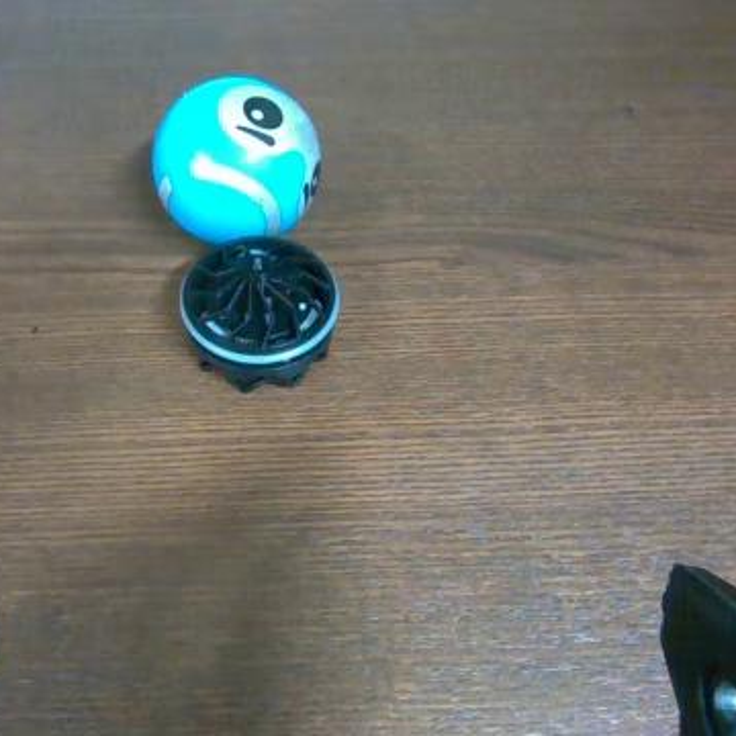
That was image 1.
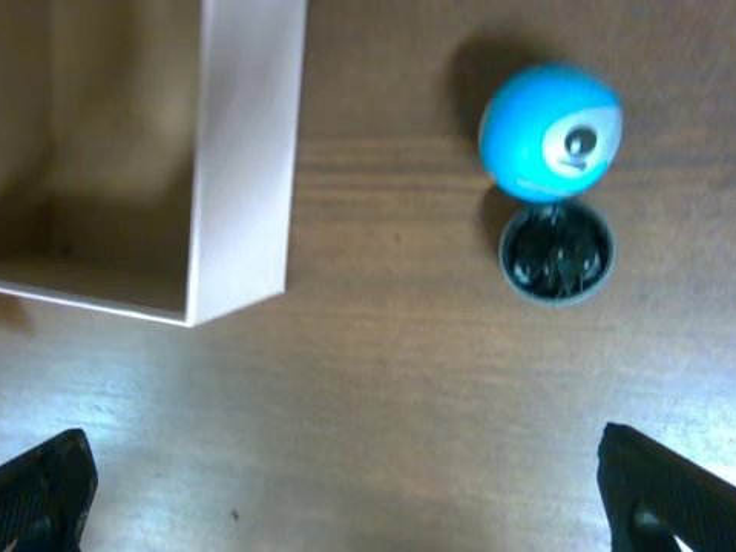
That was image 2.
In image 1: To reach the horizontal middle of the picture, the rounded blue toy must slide right.
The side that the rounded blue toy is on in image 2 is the right.
